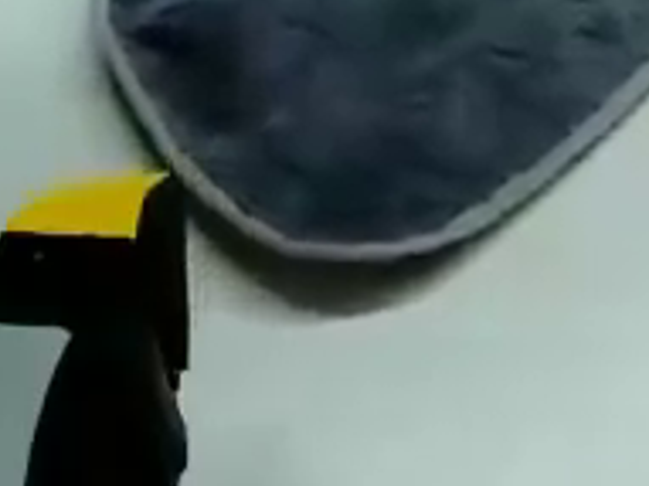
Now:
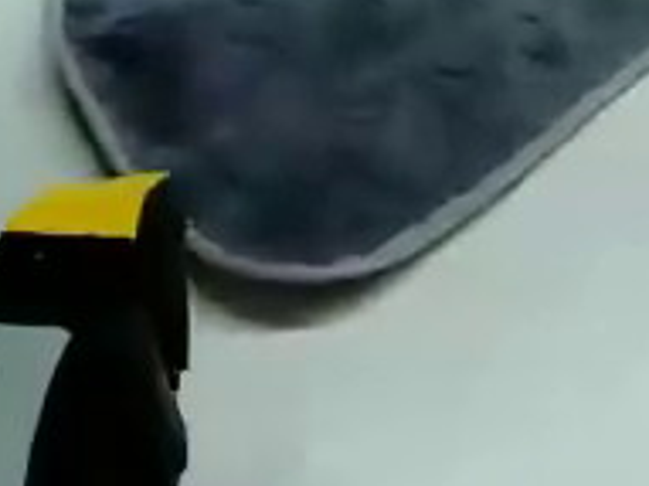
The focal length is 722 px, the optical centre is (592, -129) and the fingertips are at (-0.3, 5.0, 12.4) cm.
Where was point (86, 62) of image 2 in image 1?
[134, 52]
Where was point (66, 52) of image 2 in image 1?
[112, 42]
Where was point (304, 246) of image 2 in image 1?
[366, 229]
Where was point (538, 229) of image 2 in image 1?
[584, 216]
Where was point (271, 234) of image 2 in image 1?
[329, 219]
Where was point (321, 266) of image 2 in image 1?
[390, 244]
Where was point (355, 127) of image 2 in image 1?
[410, 112]
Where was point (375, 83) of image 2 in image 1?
[429, 68]
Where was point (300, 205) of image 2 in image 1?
[358, 190]
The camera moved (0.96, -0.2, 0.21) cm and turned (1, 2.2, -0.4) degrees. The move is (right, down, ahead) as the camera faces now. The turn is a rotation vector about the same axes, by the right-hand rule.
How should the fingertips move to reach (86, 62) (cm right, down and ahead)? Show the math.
Same point in image 1: (134, 52)
Lens distortion: too large to triangulate
Estimated depth ≈ 21.2 cm
Right of the camera ≈ -18.7 cm
Down from the camera ≈ 7.1 cm
From the fingertips = (right, down, depth) - fingertips = (-18.7, 7.1, 21.2) - (-0.3, 5.0, 12.4) = (-18.4, 2.1, 8.8) cm
If I closed now, would that point be between the fingertips? no
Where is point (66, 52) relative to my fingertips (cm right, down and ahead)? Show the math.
Same point in image 1: (112, 42)
Lens distortion: too large to triangulate
Estimated depth ≈ 21.2 cm
Right of the camera ≈ -19.8 cm
Down from the camera ≈ 6.8 cm
From the fingertips = (right, down, depth) - fingertips = (-19.8, 6.8, 21.2) - (-0.3, 5.0, 12.4) = (-19.5, 1.8, 8.8) cm
If I closed now, would that point be between the fingertips? no
